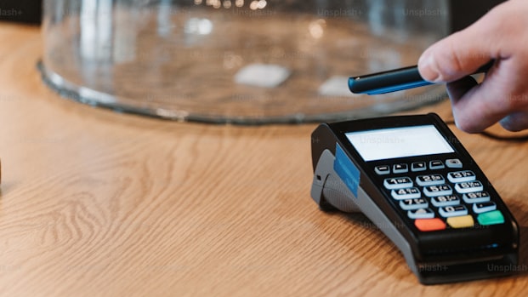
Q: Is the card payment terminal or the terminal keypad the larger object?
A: The card payment terminal.
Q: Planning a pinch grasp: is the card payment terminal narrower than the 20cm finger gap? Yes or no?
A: Yes.
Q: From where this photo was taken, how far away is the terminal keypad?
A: Around 98.3cm.
